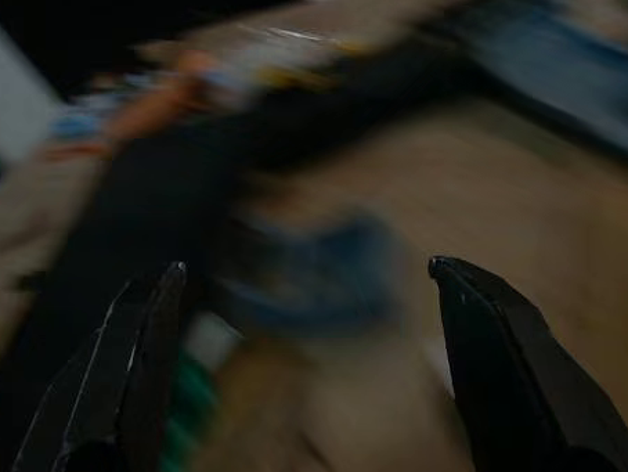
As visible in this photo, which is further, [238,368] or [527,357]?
[238,368]

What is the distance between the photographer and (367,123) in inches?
13.97

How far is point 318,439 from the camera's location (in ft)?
0.712

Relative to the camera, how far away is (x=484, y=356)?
0.090 meters

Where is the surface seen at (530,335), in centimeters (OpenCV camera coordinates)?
(3.1, 1.4, 8.5)

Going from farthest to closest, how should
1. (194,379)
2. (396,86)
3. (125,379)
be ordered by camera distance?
(396,86) > (194,379) > (125,379)

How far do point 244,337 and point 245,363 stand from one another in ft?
0.050

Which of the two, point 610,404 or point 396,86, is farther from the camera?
point 396,86

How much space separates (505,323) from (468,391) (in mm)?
16

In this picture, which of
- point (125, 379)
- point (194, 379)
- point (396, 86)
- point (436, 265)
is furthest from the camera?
point (396, 86)

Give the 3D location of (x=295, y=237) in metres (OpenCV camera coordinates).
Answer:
(-0.011, 0.000, 0.304)

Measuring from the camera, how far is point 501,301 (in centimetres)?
9.2

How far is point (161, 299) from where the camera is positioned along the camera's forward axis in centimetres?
9.2

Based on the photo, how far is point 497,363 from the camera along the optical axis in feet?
0.282

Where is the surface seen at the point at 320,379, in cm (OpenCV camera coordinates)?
(0.2, 5.8, 23.4)

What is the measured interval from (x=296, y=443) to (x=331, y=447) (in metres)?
0.015

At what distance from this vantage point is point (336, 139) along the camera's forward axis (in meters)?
0.357

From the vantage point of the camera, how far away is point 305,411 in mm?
227

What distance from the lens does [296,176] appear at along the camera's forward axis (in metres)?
0.345

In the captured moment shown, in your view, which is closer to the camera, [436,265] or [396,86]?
[436,265]

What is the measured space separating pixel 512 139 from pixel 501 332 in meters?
0.236
